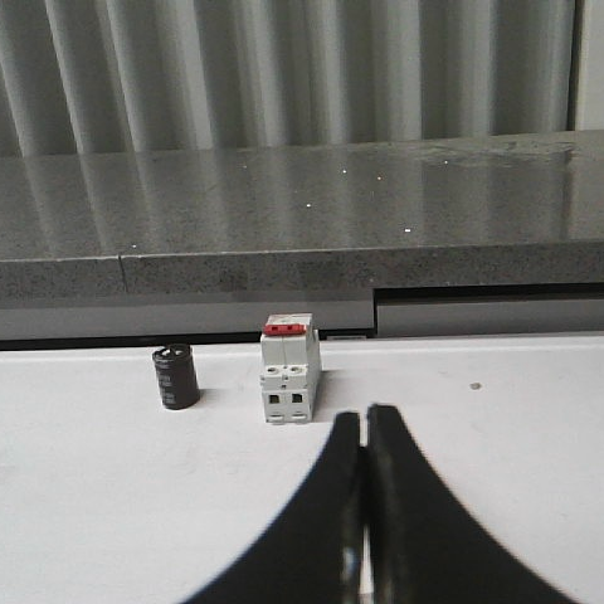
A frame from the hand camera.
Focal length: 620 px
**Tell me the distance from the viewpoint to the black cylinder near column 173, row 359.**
Around 48 centimeters.

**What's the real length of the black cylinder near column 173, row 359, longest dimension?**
Around 5 centimeters.

